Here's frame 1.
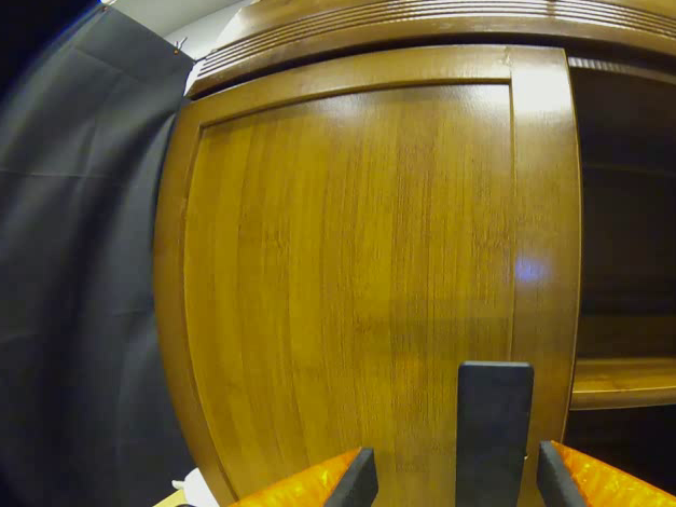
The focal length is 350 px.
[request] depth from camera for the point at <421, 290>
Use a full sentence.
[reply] The depth at the point at <421, 290> is 149 mm.
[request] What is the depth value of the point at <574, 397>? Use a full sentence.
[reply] The point at <574, 397> lies at roughly 132 mm from the camera.
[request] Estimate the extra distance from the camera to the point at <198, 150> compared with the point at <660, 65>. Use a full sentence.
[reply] The depth offset of the point at <198, 150> relative to the point at <660, 65> is 111 mm.
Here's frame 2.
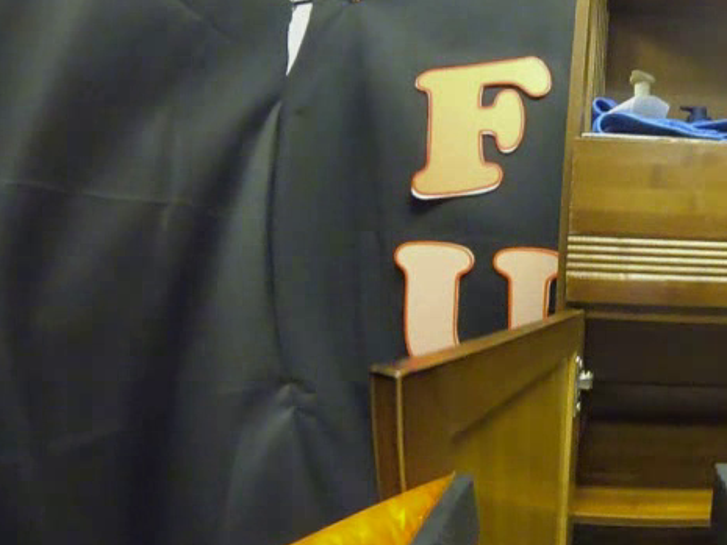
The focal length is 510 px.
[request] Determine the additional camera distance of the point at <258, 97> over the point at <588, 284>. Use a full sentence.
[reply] The extra depth of the point at <258, 97> over the point at <588, 284> is 658 mm.
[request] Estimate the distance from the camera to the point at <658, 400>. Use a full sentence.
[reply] The depth of the point at <658, 400> is 583 mm.
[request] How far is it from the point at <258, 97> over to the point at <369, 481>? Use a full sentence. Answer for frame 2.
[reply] The vector from the point at <258, 97> to the point at <369, 481> has a length of 945 mm.
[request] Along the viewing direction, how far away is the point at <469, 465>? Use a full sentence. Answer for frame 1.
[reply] The estimated depth of the point at <469, 465> from the camera is 120 mm.
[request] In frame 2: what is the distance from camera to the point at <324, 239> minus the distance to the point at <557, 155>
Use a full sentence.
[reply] The front-to-back separation from the point at <557, 155> back to the point at <324, 239> is 229 mm.
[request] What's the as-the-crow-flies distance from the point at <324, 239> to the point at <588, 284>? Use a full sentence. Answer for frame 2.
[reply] In the real scene, the point at <324, 239> and the point at <588, 284> are separated by 739 mm, point to point.
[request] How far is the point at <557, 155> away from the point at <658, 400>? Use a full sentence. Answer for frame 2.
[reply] The point at <557, 155> and the point at <658, 400> are 508 mm apart.
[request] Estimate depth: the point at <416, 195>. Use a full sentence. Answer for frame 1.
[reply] The point at <416, 195> sits 153 mm from the camera.
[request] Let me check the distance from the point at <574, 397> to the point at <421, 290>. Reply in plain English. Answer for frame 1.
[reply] Straight-line distance, the point at <574, 397> to the point at <421, 290>: 106 mm.
